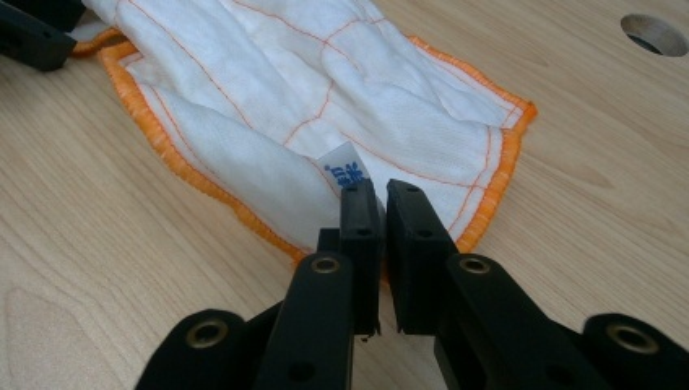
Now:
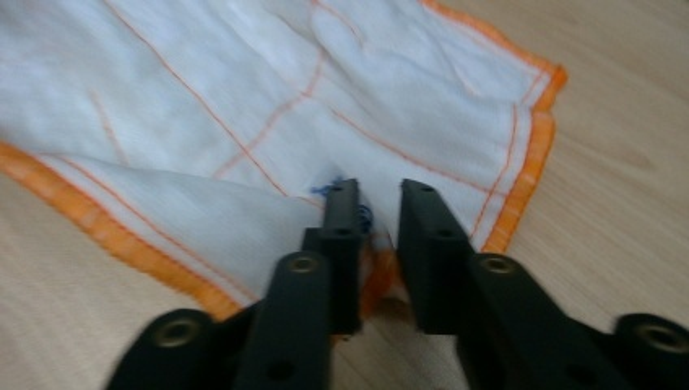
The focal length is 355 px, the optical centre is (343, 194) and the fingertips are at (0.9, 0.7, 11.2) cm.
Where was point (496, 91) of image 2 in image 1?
[476, 119]
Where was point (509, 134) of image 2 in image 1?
[486, 144]
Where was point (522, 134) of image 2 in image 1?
[496, 143]
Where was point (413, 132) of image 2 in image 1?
[407, 145]
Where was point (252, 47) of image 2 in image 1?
[279, 73]
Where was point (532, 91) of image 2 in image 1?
[506, 122]
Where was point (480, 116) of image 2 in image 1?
[462, 131]
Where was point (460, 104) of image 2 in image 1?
[447, 122]
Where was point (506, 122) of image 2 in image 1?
[483, 136]
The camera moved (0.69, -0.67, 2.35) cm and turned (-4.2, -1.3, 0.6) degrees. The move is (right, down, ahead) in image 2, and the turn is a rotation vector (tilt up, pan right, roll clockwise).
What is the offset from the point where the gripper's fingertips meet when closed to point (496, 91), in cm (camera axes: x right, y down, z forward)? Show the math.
Same point in image 1: (476, 119)
Lens distortion: small
Without the rotation = (476, 119) rotated by (4.2, 1.3, -0.6) degrees = (487, 89)
Disparity in x = 487 - 496 = -9 px, too small to triangulate
Depth by eye: about 16.4 cm
Right of the camera = (x - centre x) * depth / focal length = (496 - 343) * 16.4 / 355 = 7.1 cm
Down from the camera = (y - centre y) * depth / focal length = (91 - 194) * 16.4 / 355 = -4.8 cm
Offset = (right, down, depth) - fingertips = (7.1, -4.8, 16.4) - (0.9, 0.7, 11.2) = (6.2, -5.5, 5.2) cm
Would closing now pinch that exact spot? no
